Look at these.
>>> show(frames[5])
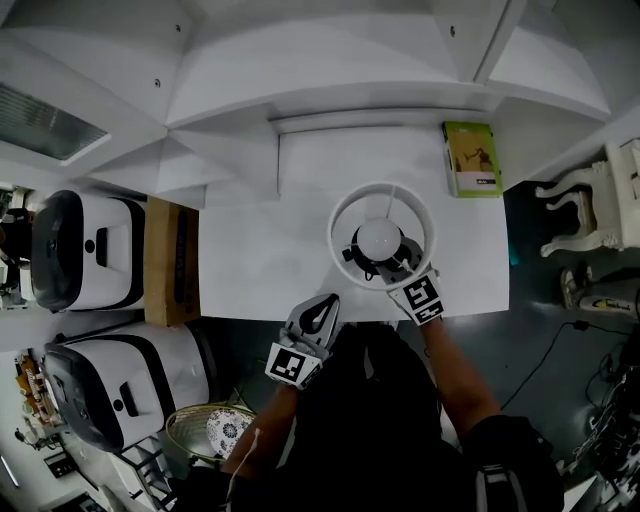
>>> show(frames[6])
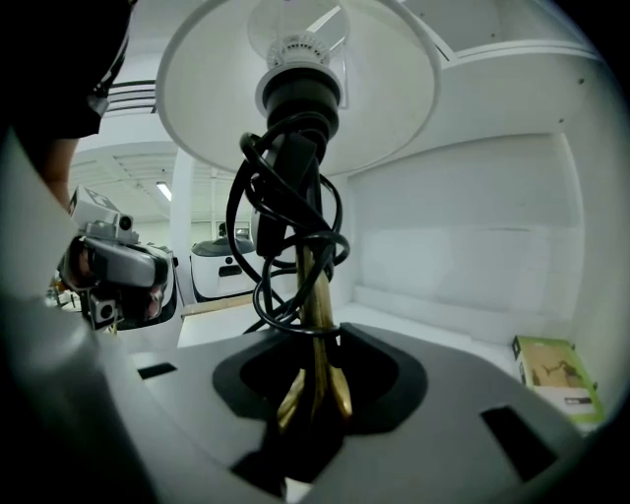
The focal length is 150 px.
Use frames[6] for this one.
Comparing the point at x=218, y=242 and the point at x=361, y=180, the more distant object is the point at x=218, y=242.
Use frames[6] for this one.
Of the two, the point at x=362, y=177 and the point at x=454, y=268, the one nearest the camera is the point at x=454, y=268.
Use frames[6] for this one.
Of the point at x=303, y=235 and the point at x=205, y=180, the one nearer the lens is the point at x=303, y=235.
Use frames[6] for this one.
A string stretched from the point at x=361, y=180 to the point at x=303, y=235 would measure 50cm.
